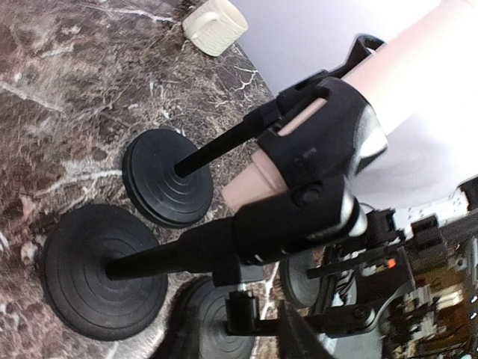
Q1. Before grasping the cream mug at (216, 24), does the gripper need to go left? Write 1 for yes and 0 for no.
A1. 1

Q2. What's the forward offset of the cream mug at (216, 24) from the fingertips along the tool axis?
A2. 403 millimetres

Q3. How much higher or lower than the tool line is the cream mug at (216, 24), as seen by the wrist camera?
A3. up by 177 millimetres

